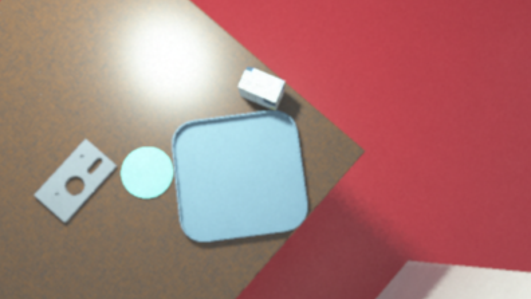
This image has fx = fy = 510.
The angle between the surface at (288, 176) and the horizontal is 0 degrees.
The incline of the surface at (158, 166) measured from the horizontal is 0 degrees.
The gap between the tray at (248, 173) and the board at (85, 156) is 0.111 meters.
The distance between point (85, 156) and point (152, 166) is 0.130 meters.
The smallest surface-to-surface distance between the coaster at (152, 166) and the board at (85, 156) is 0.011 meters.
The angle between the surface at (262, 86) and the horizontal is 1 degree.
